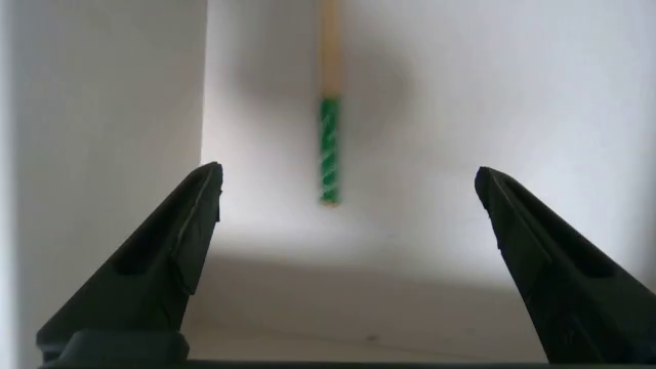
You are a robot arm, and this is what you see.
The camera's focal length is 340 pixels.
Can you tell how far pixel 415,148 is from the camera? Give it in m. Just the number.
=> 0.240
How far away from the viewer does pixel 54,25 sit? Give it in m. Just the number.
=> 0.114
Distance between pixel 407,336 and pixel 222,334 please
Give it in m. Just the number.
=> 0.142
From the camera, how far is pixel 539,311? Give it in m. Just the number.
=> 0.090
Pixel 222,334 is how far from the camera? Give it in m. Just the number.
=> 0.255
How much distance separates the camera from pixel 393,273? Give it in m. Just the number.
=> 0.254
